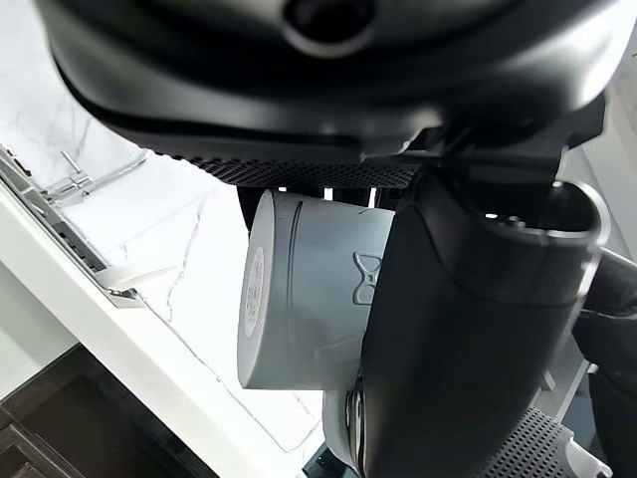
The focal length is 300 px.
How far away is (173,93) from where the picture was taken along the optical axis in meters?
0.046

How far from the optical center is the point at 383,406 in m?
0.070

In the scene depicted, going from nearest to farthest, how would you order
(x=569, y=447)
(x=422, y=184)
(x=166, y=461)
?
(x=422, y=184)
(x=569, y=447)
(x=166, y=461)

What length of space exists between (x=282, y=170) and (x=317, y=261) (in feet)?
0.085

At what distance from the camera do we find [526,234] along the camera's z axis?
48mm

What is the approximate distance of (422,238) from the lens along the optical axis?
0.059 m

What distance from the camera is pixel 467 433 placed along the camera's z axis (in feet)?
0.206

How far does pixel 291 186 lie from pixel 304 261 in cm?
2.5

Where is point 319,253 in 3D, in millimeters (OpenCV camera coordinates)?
(-4, 1, 86)

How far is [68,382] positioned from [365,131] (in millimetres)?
457

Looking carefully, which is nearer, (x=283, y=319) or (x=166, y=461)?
(x=283, y=319)

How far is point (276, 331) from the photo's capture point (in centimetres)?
8.2

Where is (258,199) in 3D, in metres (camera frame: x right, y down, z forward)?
(-0.026, -0.018, 0.104)

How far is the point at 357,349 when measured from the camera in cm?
8.6

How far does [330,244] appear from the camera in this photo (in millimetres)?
87

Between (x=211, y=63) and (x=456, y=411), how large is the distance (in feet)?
0.245

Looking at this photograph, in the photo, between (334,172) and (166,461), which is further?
(166,461)

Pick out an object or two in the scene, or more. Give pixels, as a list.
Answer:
- mug (298,299)
